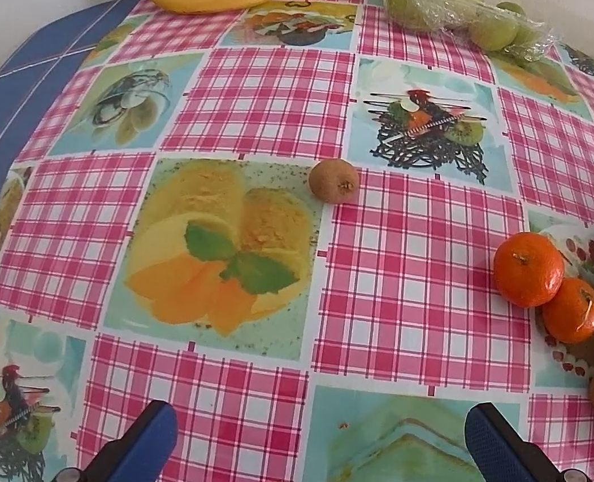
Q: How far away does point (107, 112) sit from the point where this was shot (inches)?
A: 9.9 inches
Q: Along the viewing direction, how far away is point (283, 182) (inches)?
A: 8.1 inches
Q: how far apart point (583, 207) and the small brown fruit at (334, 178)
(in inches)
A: 7.6 inches
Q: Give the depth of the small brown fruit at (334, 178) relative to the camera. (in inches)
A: 7.1 inches
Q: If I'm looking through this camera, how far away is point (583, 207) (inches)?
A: 7.7 inches
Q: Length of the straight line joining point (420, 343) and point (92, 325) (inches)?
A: 7.1 inches
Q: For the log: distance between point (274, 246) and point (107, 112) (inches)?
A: 7.9 inches
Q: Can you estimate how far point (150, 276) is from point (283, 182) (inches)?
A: 3.7 inches
